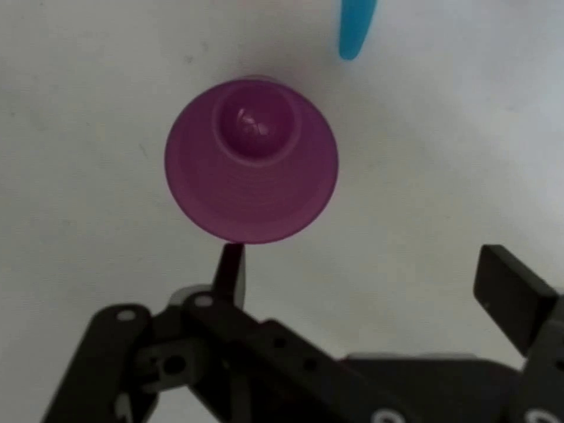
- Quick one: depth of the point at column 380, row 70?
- around 9.9 in
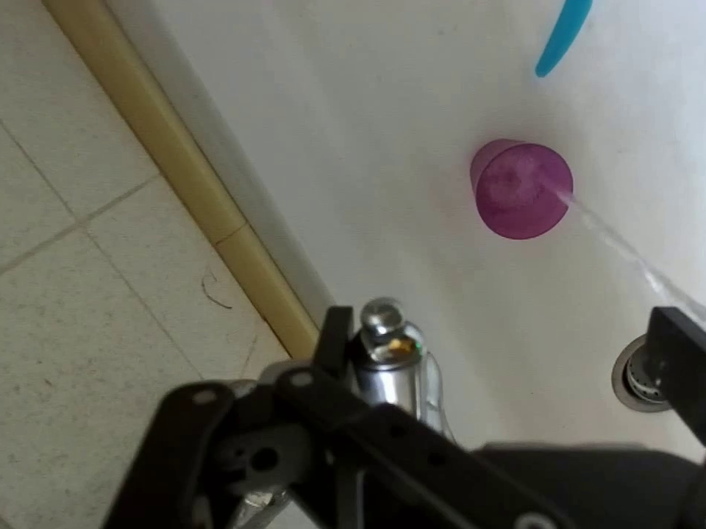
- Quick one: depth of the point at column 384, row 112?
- around 18.6 in
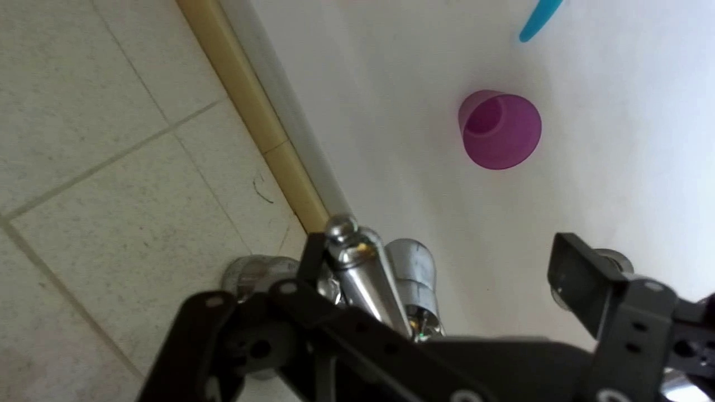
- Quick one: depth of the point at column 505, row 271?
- around 22.5 in
